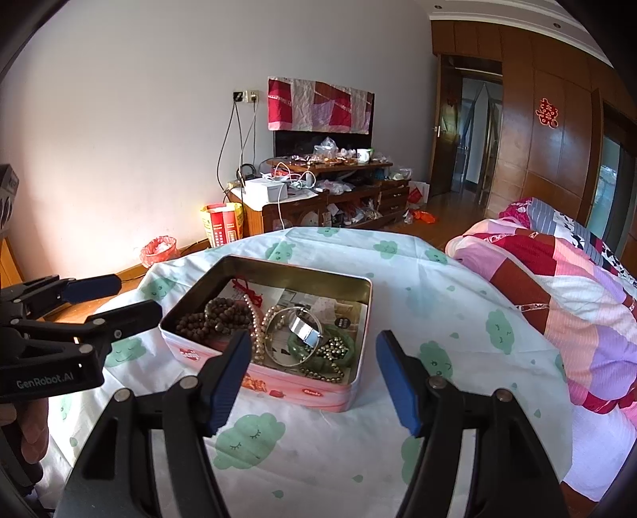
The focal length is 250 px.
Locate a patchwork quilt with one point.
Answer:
[557,279]

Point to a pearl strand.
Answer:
(257, 337)

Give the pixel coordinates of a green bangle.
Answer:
(342, 363)

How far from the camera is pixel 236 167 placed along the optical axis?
1.422 meters

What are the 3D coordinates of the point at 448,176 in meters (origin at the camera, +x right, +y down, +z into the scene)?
(2.110, -1.453, 3.113)

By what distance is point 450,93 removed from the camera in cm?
220.2

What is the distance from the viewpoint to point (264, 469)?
0.464 ft

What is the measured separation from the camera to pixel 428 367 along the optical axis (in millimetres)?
223

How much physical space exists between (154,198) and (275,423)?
1487 mm

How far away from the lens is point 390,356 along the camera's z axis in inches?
3.71

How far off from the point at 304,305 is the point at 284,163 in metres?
1.313

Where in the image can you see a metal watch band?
(305, 333)

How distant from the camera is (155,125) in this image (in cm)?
99.2

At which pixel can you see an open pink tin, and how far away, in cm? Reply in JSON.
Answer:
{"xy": [319, 393], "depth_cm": 17.4}

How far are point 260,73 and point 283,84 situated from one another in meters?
0.230

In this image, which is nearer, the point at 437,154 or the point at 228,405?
the point at 228,405

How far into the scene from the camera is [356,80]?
5.027ft

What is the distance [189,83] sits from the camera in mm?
968

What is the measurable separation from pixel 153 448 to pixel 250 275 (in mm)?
247

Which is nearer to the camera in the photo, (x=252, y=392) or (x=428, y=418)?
(x=428, y=418)

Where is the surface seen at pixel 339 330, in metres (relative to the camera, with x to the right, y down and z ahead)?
(0.030, 0.062, 0.250)

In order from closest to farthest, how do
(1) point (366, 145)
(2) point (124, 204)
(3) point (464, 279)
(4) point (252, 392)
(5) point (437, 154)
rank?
1. (4) point (252, 392)
2. (3) point (464, 279)
3. (2) point (124, 204)
4. (1) point (366, 145)
5. (5) point (437, 154)
